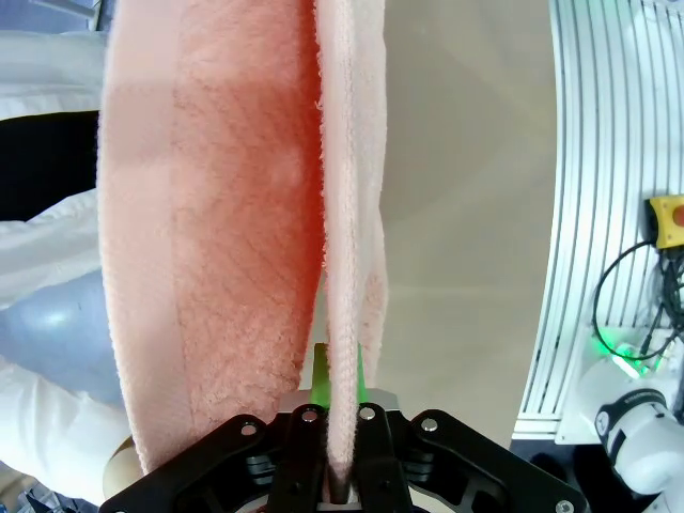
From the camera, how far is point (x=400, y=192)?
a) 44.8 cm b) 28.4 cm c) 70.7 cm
a)
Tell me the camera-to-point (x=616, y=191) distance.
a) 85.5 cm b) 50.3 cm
b)
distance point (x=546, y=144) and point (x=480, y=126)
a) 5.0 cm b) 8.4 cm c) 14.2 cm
b)
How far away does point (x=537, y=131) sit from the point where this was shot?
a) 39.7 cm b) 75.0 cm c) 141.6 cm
a)
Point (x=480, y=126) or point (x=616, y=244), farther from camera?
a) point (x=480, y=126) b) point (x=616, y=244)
b)
